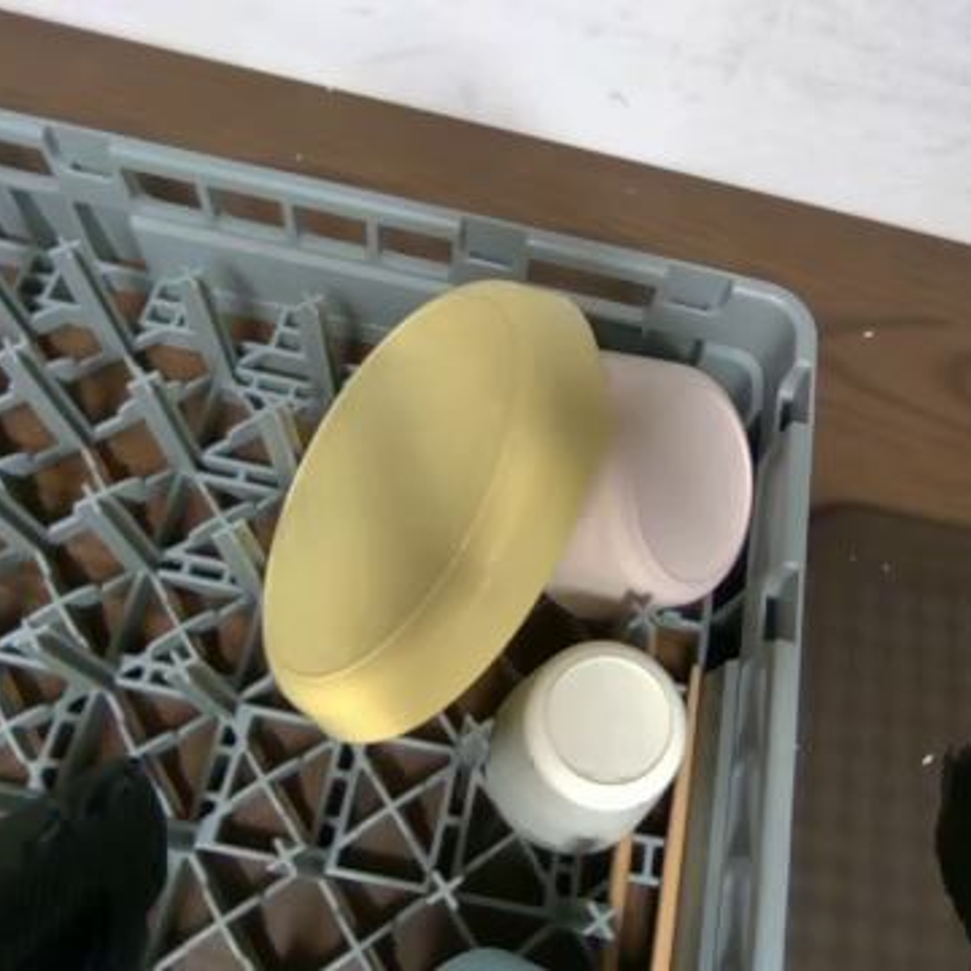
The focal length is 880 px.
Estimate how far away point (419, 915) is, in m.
0.355
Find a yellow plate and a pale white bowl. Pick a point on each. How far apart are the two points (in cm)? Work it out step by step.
Yellow plate: pixel (430, 500), depth ≈ 28.7 cm
Pale white bowl: pixel (667, 481), depth ≈ 34.5 cm
Difference in the image plane ≈ 8.6 cm
Depth difference = 34.5 − 28.7 = 5.8 cm
Distance = √(difference in the image plane² + depth difference²) = √(8.6² + 5.8²) = 10.4 cm
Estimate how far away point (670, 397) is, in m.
0.353
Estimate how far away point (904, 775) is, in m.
0.410
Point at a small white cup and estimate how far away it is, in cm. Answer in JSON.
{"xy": [594, 734], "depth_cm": 29.7}
